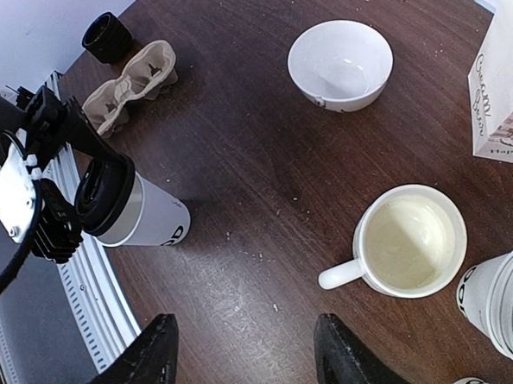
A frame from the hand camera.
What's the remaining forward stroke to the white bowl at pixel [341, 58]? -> 30.2 centimeters.
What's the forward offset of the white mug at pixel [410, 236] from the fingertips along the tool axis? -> 14.9 centimeters.
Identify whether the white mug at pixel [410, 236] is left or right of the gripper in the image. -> Right.
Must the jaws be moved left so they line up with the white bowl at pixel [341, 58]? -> No.
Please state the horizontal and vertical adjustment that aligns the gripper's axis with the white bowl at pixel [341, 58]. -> Right: 12.3 centimeters, then up: 8.7 centimeters.
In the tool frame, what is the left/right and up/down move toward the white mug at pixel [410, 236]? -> Right: 16.9 centimeters, then down: 7.3 centimeters.
